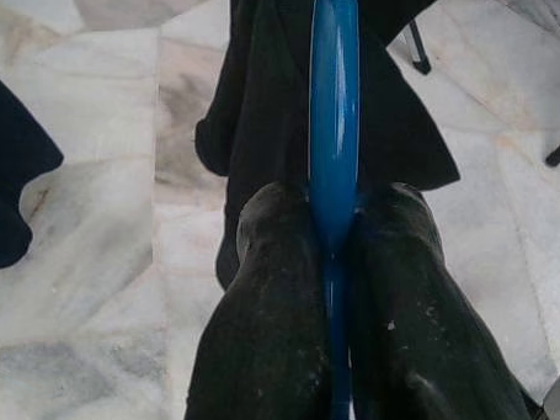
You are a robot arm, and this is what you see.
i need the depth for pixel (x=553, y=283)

31 inches

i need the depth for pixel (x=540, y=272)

31 inches

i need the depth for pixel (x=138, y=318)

30 inches

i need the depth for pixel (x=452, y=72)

37 inches

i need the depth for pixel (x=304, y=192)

4 inches

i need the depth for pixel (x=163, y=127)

35 inches

